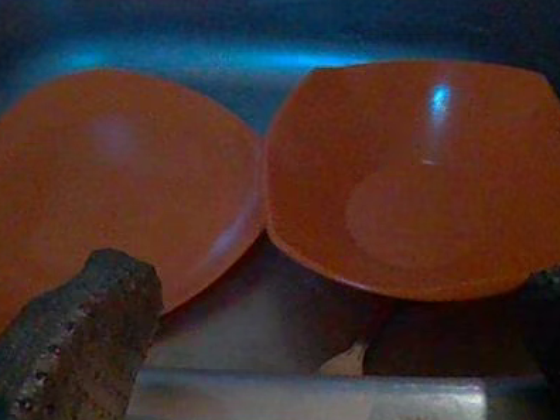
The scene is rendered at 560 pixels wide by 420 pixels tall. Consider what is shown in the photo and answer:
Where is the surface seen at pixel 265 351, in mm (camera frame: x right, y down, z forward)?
(-8, 79, 318)

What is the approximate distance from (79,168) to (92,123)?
4.1 cm

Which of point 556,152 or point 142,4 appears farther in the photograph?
point 142,4

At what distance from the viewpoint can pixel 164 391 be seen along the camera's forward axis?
0.10m

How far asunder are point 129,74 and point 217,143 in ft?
0.34

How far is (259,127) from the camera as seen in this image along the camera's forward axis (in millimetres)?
405

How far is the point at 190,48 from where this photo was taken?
1.469 feet

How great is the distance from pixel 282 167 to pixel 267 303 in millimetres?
81

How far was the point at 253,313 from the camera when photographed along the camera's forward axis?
33.2 centimetres

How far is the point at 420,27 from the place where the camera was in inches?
15.60

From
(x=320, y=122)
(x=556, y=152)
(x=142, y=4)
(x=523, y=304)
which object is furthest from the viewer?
(x=142, y=4)

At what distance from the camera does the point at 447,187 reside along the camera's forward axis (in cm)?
34.9

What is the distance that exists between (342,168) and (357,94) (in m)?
0.05

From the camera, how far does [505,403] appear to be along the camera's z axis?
3.66 inches

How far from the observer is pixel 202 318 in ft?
1.10

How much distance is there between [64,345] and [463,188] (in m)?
0.31

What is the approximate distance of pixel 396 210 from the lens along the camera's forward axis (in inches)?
13.76

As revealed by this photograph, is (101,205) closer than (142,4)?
Yes

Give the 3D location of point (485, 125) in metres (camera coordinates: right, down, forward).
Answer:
(0.127, -0.052, 0.346)

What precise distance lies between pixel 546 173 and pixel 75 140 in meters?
0.31

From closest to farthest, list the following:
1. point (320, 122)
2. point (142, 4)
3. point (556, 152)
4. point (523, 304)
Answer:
point (523, 304), point (556, 152), point (320, 122), point (142, 4)

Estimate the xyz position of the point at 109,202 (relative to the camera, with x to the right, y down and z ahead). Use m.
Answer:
(-0.109, -0.004, 0.369)

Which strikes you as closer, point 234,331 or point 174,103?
point 234,331
